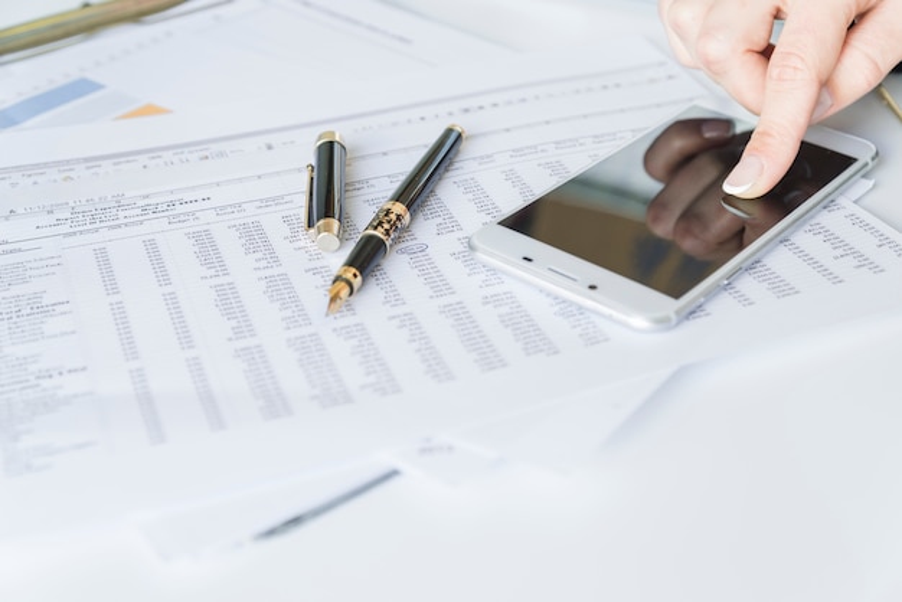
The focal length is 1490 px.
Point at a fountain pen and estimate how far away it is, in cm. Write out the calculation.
Position in the image: (394, 218)
Edge pixels: (326, 313), (460, 127)
Span in pixels = √((460 - 326)² + (313 - 127)²) = 229 px
Actual span ≈ 8.1 cm
Depth = focal length × actual span / span in pixels = 1490 × 8.1 / 229 = 52.7 cm
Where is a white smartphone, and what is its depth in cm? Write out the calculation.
Position in the image: (663, 219)
Edge pixels: (484, 259), (876, 153)
Span in pixels = √((876 - 484)² + (259 - 153)²) = 406 px
Actual span ≈ 14.5 cm
Depth = focal length × actual span / span in pixels = 1490 × 14.5 / 406 = 53.2 cm
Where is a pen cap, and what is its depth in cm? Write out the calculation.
Position in the image: (327, 190)
Edge pixels: (324, 249), (330, 131)
Span in pixels = √((330 - 324)² + (249 - 131)²) = 118 px
Actual span ≈ 4.3 cm
Depth = focal length × actual span / span in pixels = 1490 × 4.3 / 118 = 54.3 cm
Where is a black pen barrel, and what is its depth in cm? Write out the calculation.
Position in the image: (430, 169)
Edge pixels: (402, 203), (460, 127)
Span in pixels = √((460 - 402)² + (203 - 127)²) = 96 px
Actual span ≈ 3.6 cm
Depth = focal length × actual span / span in pixels = 1490 × 3.6 / 96 = 55.9 cm
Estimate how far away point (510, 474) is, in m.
0.45
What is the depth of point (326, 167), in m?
0.56
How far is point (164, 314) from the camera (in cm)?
49.2
